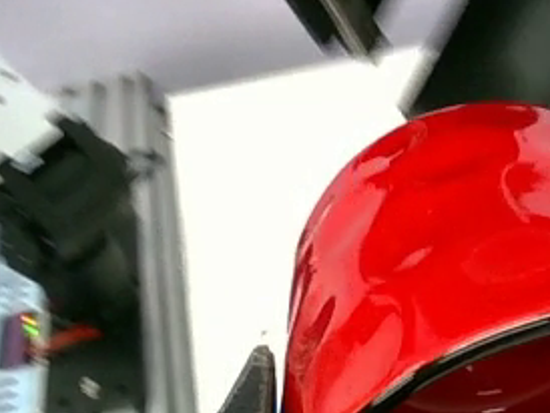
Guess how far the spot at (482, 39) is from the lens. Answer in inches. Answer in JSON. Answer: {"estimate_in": 9.1}
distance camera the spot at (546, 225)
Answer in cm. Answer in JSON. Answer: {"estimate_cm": 10.1}
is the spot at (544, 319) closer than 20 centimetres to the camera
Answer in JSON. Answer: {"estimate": true}
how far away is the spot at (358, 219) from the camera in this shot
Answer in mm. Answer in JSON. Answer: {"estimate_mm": 128}
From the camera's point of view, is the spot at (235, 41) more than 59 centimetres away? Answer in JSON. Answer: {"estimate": true}
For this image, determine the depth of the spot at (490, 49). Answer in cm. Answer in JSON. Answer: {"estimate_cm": 22.8}
